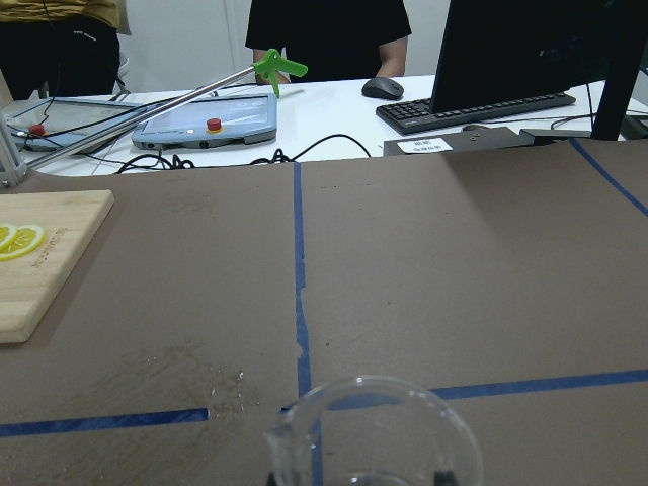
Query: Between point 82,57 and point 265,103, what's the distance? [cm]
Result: 76.6 centimeters
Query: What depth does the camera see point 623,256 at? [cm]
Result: 46.9 centimeters
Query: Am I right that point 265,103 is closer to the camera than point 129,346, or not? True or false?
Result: false
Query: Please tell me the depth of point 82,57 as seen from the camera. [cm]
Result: 144.6 centimeters
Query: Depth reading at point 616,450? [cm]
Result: 30.8 centimeters
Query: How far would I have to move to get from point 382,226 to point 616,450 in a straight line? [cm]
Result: 29.9 centimeters
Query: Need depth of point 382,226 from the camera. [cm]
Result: 52.9 centimeters
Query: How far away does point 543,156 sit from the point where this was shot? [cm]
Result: 65.0 centimeters
